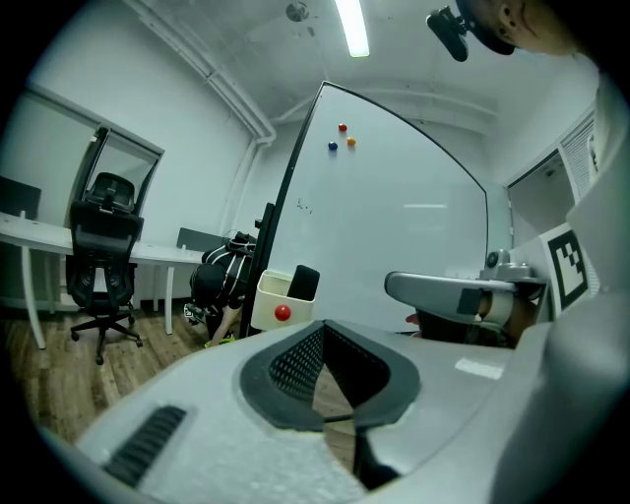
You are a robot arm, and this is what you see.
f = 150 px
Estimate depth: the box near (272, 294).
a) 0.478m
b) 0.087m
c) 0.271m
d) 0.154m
c) 0.271m
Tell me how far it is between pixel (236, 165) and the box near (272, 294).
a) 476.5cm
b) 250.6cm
b) 250.6cm
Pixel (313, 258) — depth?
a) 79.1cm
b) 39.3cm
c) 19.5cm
b) 39.3cm
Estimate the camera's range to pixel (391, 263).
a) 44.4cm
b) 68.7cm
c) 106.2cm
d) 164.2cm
a) 44.4cm
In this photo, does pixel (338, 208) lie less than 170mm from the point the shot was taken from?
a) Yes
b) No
b) No
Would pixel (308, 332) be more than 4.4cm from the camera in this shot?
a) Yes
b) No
a) Yes
